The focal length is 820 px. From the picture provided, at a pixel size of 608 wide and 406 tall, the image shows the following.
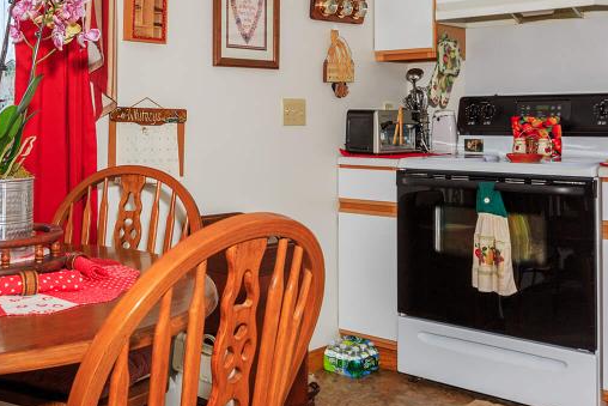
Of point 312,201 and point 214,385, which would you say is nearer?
point 214,385

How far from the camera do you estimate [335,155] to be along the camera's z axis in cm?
389

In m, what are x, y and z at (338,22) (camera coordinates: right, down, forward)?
(0.15, -0.84, 3.84)

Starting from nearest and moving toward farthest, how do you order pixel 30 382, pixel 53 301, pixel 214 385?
pixel 214 385, pixel 53 301, pixel 30 382

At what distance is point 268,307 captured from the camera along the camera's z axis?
121 cm

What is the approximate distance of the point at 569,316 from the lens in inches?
127

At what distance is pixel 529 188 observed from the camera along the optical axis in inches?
128

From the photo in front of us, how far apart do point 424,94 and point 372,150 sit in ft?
1.84

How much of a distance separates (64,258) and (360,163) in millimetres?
2219

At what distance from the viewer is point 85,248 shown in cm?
212

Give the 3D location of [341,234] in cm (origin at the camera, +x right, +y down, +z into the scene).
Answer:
(16, 14, 391)

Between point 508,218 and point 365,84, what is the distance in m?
1.09

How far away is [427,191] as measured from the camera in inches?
138

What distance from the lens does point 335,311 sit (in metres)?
3.91

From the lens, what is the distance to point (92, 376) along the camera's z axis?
38.3 inches

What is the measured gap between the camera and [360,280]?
384 centimetres

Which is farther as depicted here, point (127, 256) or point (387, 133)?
point (387, 133)

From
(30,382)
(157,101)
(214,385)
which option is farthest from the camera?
(157,101)

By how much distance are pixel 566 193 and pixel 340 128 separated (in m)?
1.12

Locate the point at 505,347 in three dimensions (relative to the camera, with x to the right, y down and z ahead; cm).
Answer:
(76, 55, 340)

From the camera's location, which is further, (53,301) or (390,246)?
(390,246)

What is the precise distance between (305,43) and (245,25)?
0.43 metres

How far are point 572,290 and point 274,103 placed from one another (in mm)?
1355
